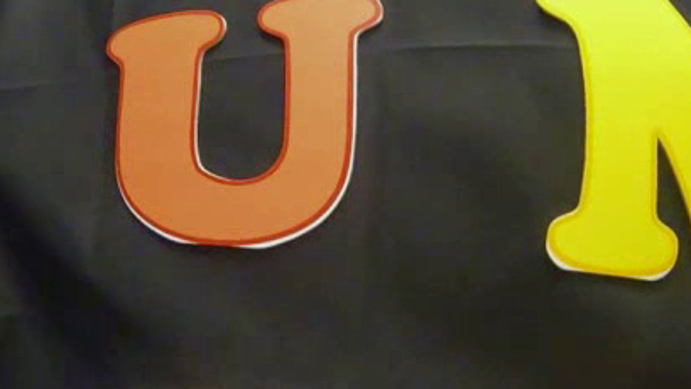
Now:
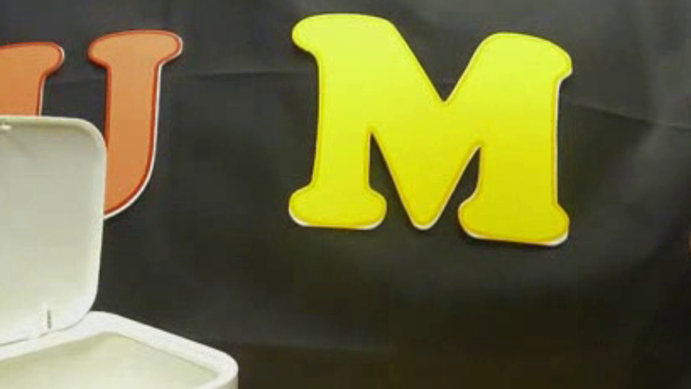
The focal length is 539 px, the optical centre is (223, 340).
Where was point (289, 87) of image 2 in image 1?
[538, 66]
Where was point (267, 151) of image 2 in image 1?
[514, 156]
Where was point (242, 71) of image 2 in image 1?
[469, 44]
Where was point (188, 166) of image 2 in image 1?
[399, 173]
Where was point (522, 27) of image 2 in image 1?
out of view
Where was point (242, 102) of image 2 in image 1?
[472, 85]
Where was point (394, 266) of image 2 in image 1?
[677, 335]
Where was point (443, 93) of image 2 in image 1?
out of view
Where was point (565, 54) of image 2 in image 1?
out of view
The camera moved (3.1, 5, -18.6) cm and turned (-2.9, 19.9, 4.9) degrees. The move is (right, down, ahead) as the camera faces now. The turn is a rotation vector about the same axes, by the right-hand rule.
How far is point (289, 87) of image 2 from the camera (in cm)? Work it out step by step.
Match in image 1: (538, 66)
Lens distortion: too large to triangulate
Depth by eye ~ 56.7 cm
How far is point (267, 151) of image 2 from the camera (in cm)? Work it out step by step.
Match in image 1: (514, 156)
Lens distortion: too large to triangulate
Depth by eye ~ 59.8 cm
